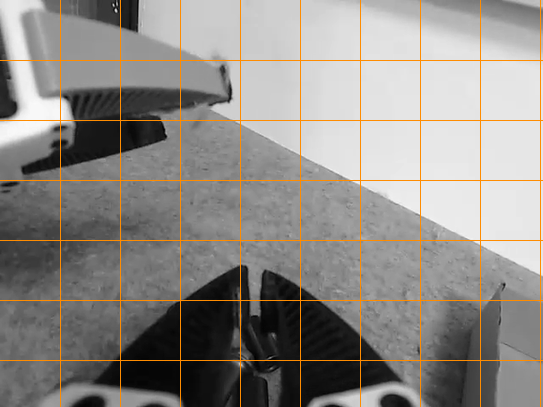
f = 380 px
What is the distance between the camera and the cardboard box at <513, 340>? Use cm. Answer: 30.0
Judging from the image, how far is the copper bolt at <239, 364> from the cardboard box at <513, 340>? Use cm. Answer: 21.9
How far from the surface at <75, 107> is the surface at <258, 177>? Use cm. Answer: 35.6
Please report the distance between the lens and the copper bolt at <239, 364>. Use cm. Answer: 23.0
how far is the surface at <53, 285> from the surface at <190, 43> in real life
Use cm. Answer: 47.3
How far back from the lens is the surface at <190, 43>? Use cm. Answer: 61.4
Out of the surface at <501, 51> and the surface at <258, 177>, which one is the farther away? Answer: surface at <258, 177>
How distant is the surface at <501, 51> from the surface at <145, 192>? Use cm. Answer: 37.7
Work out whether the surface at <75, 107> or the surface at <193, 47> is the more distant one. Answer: surface at <193, 47>
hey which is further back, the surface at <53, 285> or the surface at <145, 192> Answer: surface at <145, 192>
